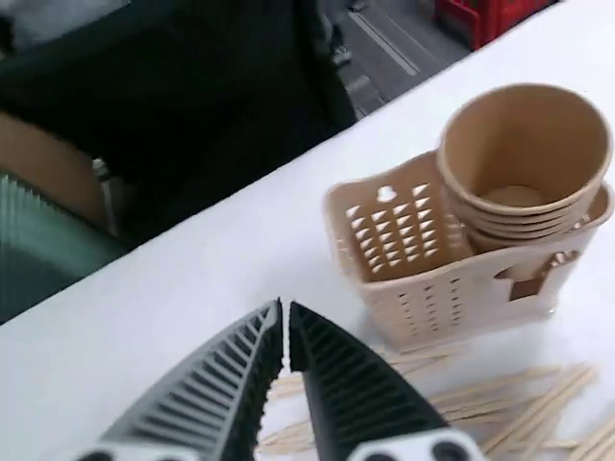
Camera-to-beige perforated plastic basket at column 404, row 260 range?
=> About 36.2 centimeters
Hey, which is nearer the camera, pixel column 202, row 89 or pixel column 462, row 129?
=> Pixel column 462, row 129
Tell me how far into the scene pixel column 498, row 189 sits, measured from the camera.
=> About 28.6 centimeters
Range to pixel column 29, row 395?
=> About 46.0 centimeters
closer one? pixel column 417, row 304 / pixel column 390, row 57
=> Pixel column 417, row 304
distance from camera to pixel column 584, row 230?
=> About 21.8 centimeters
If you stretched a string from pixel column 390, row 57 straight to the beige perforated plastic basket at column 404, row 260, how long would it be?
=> About 134.7 centimeters
